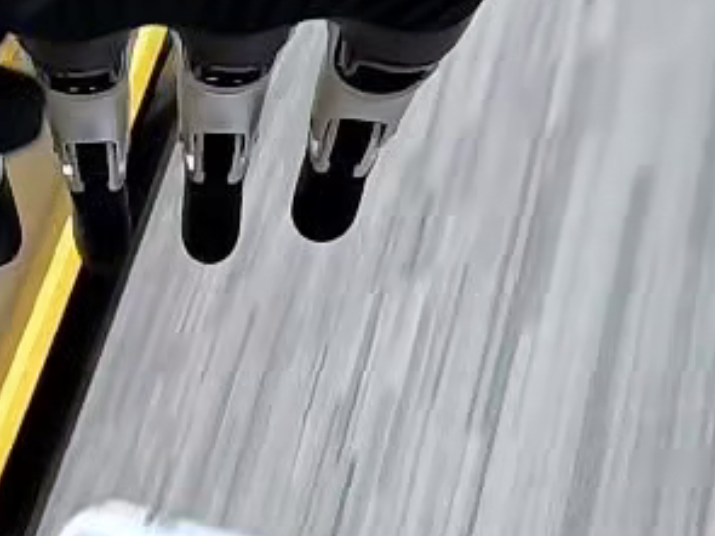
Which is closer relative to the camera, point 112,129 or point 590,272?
point 112,129

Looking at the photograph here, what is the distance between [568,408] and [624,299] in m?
0.10

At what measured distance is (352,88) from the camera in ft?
0.48

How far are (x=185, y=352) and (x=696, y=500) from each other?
0.76m

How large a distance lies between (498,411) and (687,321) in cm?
16.0

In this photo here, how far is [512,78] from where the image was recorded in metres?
0.96

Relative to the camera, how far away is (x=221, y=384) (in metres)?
1.05

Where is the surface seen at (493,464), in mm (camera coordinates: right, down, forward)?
(115, 172, 696)

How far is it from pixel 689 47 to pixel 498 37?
252 millimetres

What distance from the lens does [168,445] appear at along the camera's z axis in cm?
106.0

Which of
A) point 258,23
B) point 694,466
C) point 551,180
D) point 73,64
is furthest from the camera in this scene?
point 551,180

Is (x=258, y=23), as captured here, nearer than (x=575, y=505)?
Yes

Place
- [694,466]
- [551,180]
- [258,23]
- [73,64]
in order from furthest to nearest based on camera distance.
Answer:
1. [551,180]
2. [694,466]
3. [73,64]
4. [258,23]

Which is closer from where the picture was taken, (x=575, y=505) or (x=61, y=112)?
(x=61, y=112)

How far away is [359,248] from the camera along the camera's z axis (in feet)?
3.24

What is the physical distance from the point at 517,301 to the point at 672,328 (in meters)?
0.15

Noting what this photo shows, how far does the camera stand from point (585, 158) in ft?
2.69

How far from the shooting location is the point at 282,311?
1.03 metres

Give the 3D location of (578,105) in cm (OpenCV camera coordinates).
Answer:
(20.8, -15.6, 86.7)

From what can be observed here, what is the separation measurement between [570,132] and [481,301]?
0.621ft

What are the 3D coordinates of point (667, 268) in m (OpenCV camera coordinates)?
(0.239, 0.005, 0.697)

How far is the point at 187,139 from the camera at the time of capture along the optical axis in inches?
6.86

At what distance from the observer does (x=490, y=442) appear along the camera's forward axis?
2.333 feet
